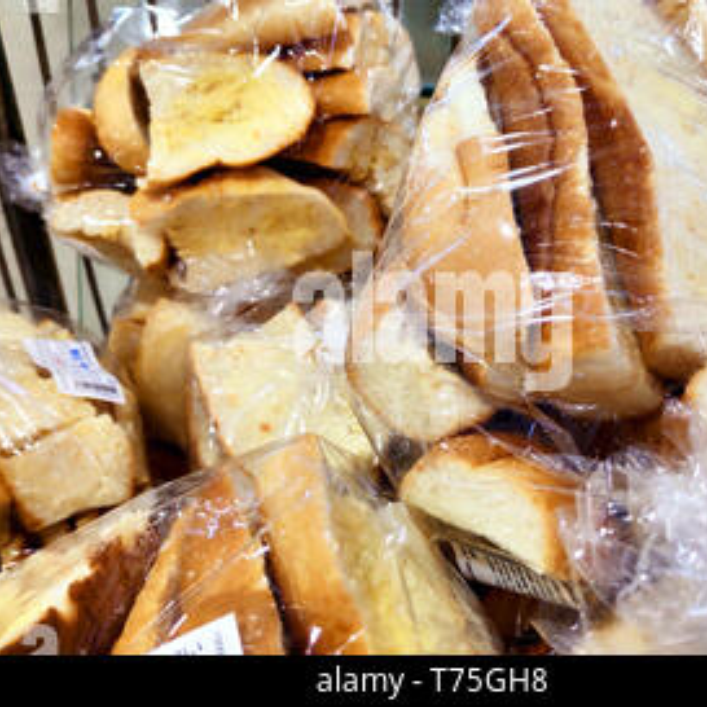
The difference in camera distance, the spot at (374, 410) minus the sliced white bread at pixel (50, 594), is 79 millimeters.
The white bread slice at pixel (467, 234) has a depth from the camera of 519 millimeters.
The white bread slice at pixel (467, 234) and the sliced white bread at pixel (50, 594) sit about 214 millimeters from each other.
The distance between the lens and the spot at (306, 343) is 639 millimeters.
Comparing how far the spot at (589, 174) and the spot at (353, 226) are from the camera, the nearer is the spot at (589, 174).
